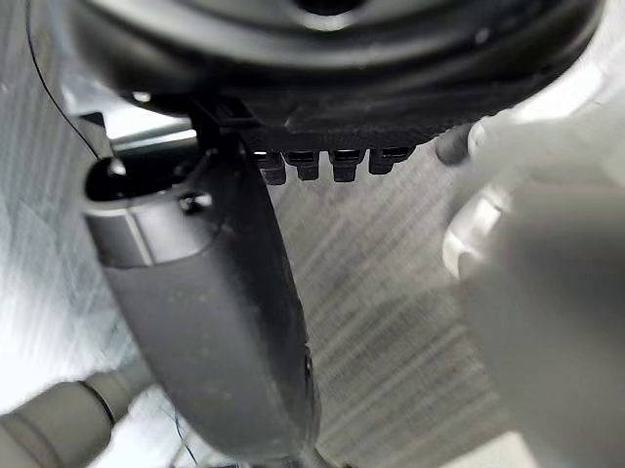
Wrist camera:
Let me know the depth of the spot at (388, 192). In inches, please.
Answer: 23.8
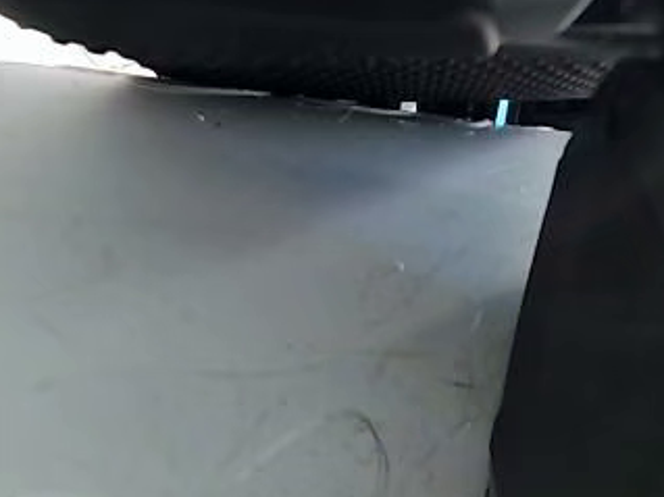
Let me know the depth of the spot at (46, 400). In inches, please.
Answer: 2.8
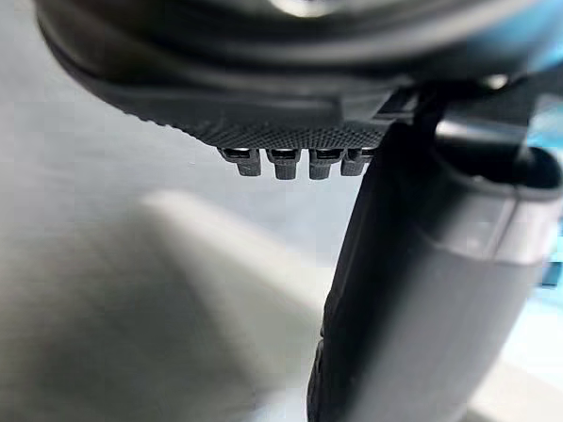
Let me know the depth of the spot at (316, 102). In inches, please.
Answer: 2.0
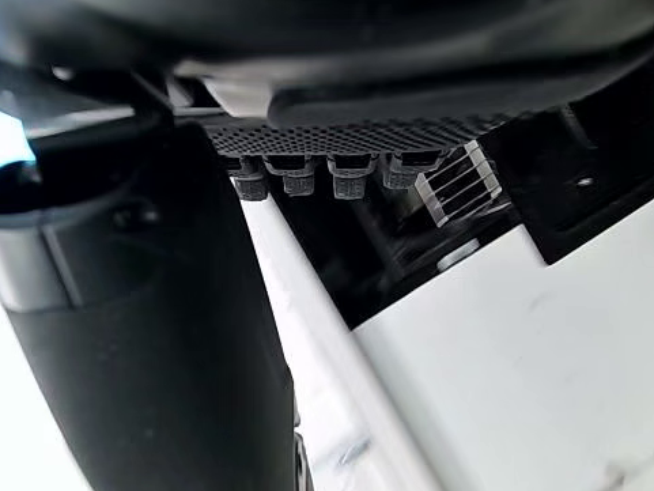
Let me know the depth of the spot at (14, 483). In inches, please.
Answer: 21.5
